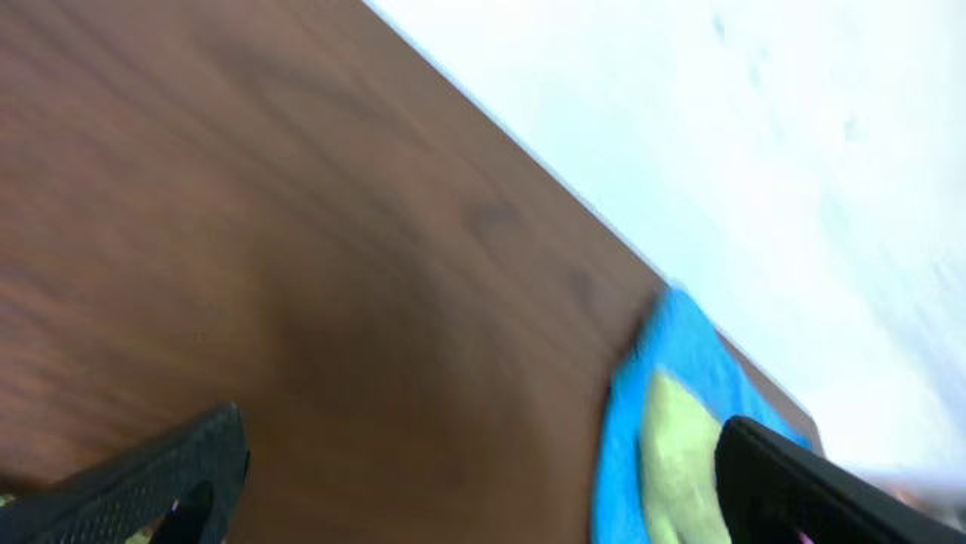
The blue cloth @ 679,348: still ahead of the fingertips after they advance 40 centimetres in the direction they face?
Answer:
no
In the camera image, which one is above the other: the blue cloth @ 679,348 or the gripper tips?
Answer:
the blue cloth @ 679,348
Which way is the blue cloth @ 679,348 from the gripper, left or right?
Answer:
right
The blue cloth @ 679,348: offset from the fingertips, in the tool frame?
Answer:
right by 14.1 centimetres, down by 12.2 centimetres, forward by 22.0 centimetres
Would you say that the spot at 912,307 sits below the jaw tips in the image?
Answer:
no
